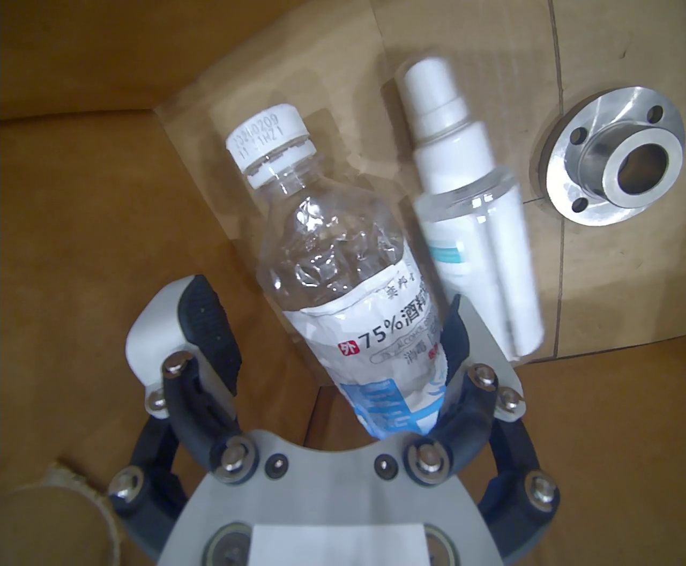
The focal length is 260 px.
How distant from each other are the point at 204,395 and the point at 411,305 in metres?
0.080

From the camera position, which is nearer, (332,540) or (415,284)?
(332,540)

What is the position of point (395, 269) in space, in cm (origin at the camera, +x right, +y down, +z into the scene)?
(2.4, -0.6, 10.0)

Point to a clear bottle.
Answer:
(332, 252)

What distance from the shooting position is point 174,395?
70 millimetres

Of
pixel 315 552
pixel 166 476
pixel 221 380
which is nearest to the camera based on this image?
pixel 315 552

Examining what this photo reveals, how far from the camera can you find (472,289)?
11.8 centimetres

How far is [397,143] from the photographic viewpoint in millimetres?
131

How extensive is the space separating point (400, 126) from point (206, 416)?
146 millimetres

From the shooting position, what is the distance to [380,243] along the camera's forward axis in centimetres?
9.9

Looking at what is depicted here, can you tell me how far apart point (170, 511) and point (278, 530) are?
1.30 inches

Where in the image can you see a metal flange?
(617, 161)

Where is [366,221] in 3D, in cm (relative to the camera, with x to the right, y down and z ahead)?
(1.3, -2.5, 9.9)

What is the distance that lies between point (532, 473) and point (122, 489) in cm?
10.5

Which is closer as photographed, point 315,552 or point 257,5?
point 315,552

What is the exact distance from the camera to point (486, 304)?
119 mm

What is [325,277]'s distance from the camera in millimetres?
98

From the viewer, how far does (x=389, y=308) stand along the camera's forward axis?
0.102 meters

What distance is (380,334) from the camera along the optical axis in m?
0.104

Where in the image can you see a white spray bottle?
(472, 214)
